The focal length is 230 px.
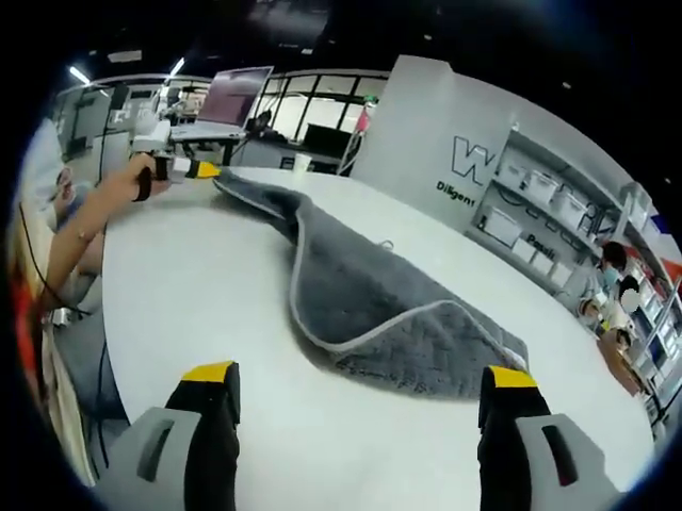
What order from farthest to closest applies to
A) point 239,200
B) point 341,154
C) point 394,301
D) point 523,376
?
point 341,154 → point 239,200 → point 394,301 → point 523,376

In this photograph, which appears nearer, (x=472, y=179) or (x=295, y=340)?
(x=295, y=340)

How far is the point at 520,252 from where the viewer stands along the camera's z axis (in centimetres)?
180.5

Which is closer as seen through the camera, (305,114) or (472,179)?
(472,179)

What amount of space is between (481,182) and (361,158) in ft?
5.268

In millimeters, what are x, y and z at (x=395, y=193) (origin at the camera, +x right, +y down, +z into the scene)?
(564, -947, 2818)

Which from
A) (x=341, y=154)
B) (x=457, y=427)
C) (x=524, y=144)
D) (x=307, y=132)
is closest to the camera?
(x=457, y=427)

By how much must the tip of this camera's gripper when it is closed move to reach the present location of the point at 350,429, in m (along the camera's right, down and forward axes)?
(-0.013, 0.069, 0.010)

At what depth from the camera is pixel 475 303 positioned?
1.301 ft

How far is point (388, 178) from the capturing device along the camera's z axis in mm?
2797

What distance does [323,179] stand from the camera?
984 millimetres

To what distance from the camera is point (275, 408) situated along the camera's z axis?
13.3 centimetres

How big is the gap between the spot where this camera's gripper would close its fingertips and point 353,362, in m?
0.066

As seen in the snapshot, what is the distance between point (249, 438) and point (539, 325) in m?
0.657

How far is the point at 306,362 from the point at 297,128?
500.2 cm

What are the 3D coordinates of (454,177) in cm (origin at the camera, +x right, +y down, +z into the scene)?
(122.7, -106.7, 238.5)

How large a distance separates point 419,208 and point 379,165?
0.777 m

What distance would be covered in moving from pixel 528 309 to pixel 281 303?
2.117 ft

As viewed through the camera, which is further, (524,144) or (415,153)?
(415,153)

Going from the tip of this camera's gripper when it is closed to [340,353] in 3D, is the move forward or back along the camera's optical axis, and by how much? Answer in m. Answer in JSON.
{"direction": "forward", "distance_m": 0.056}

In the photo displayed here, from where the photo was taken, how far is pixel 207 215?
338 mm

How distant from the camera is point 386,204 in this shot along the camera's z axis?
91.1 centimetres

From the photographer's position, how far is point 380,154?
2.731 meters

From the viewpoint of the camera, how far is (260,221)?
38.6 cm

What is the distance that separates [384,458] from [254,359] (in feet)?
0.429

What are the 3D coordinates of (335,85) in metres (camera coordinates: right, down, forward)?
(-0.343, -3.488, 3.338)

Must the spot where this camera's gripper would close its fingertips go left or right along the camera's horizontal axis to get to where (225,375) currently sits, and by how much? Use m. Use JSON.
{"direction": "left", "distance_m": 0.070}
